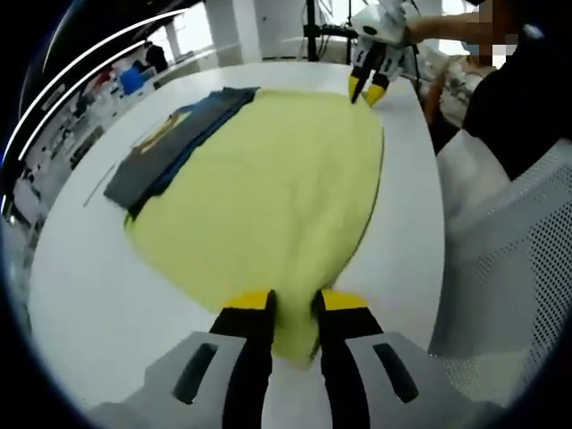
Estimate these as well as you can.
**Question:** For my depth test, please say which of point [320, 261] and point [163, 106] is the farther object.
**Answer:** point [163, 106]

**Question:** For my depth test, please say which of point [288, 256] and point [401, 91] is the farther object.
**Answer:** point [401, 91]

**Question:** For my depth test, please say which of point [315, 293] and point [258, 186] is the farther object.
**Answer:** point [258, 186]

